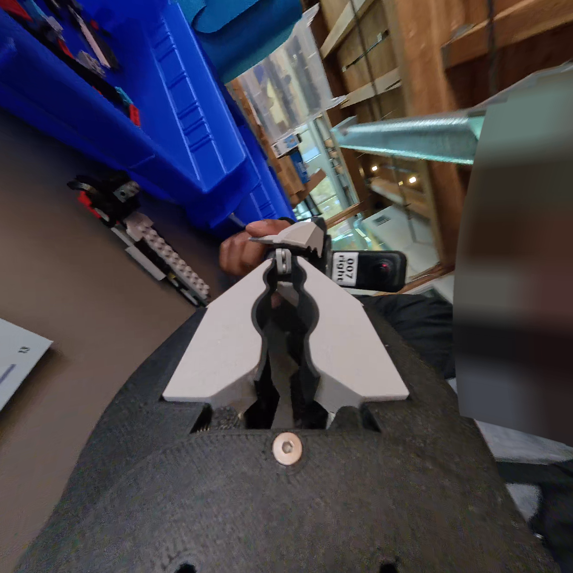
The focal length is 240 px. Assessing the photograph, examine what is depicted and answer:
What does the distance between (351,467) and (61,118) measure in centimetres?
21.4

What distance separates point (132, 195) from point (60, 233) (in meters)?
0.048

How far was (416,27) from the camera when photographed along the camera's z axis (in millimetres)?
2726

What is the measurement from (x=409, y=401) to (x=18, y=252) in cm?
17.6

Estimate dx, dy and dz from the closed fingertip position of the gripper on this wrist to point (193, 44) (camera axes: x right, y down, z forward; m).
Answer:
(-0.106, -0.260, 0.122)

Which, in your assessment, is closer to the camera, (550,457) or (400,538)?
(400,538)

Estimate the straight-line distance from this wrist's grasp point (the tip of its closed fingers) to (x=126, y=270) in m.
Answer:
0.116

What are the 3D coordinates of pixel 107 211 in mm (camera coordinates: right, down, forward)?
(-118, -50, 159)

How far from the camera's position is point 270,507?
43mm

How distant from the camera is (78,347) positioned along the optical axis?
4.79 inches

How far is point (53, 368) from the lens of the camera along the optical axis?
4.26 inches

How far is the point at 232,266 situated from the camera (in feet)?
0.843

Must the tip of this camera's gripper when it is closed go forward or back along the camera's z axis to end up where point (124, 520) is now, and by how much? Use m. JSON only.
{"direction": "back", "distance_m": 0.111}

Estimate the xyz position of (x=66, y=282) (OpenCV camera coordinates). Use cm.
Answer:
(-11.9, -0.2, 13.0)

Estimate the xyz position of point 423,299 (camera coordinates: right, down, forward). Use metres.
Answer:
(0.262, 0.025, 0.458)

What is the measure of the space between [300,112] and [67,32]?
151.6 cm

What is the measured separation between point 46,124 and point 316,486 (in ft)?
0.745

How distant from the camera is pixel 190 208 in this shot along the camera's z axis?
0.922 feet

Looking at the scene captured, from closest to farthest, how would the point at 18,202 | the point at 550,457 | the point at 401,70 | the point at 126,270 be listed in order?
the point at 18,202, the point at 126,270, the point at 550,457, the point at 401,70

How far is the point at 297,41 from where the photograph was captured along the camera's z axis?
1.306 meters

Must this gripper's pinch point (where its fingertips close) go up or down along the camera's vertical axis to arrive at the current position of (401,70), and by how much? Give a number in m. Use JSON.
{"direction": "up", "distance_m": 2.725}

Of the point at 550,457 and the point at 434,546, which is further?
the point at 550,457

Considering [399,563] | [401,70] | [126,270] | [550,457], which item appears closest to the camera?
[399,563]

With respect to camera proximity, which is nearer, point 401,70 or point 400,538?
point 400,538

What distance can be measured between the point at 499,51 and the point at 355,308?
4.025 metres

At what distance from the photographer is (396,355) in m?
0.075

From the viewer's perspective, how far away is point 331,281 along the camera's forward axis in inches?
4.33
